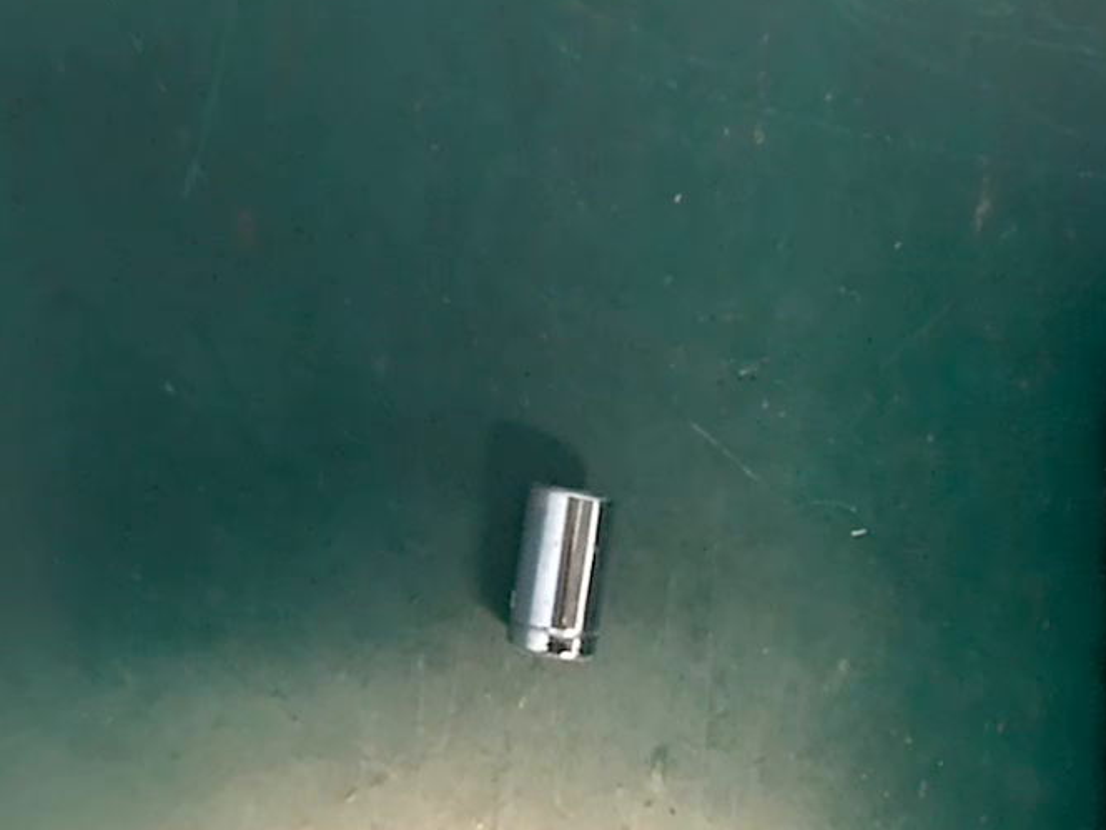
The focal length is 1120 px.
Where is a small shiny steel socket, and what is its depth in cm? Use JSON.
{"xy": [569, 519], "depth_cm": 14.7}
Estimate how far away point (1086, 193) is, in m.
0.169
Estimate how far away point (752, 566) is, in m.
0.162
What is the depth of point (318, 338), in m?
0.146
